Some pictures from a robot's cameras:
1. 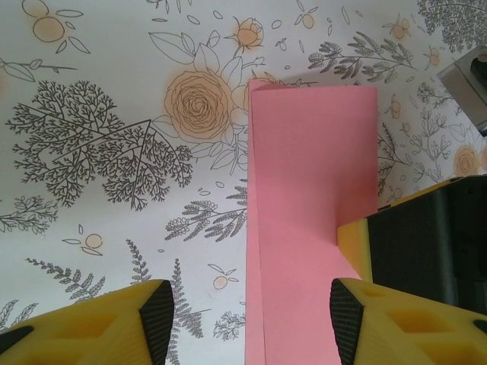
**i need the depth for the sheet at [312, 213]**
19.3cm

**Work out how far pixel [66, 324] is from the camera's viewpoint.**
6.5cm

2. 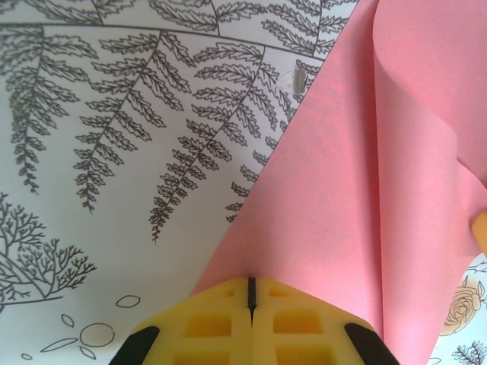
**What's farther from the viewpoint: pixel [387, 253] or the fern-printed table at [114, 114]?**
Pixel [387, 253]

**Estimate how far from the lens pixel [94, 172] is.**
7.1cm

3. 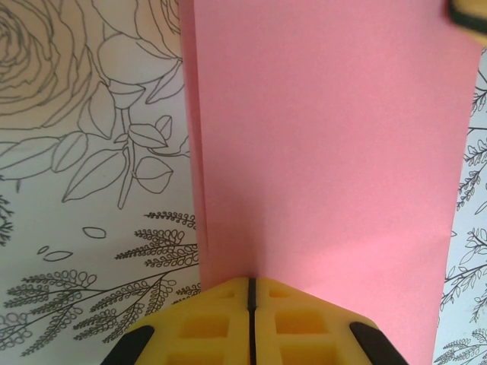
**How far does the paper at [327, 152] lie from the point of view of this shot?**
8.9cm

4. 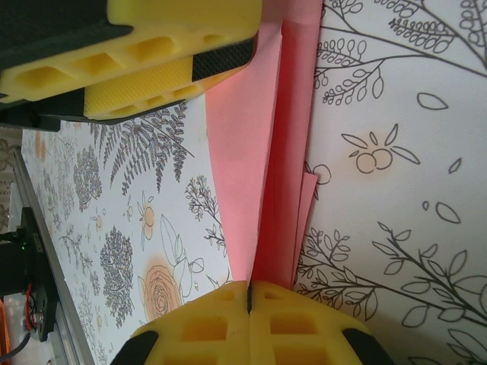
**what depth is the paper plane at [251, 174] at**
9.7cm

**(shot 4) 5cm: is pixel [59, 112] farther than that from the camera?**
Yes

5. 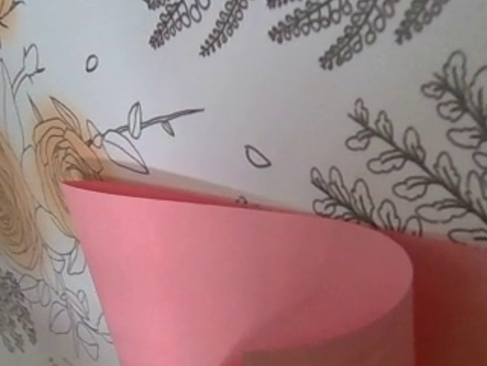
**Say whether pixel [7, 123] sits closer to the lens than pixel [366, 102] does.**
No

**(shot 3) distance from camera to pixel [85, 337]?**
8.1cm

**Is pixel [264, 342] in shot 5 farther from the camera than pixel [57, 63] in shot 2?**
Yes

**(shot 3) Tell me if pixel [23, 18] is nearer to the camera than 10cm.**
Yes

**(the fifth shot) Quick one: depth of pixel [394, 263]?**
6.3cm

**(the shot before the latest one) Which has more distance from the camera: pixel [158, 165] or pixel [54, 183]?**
Pixel [54, 183]

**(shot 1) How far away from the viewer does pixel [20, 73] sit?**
13.3cm

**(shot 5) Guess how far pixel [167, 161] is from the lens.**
8.9cm

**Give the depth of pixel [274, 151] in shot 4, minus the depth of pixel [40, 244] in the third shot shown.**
2.0cm

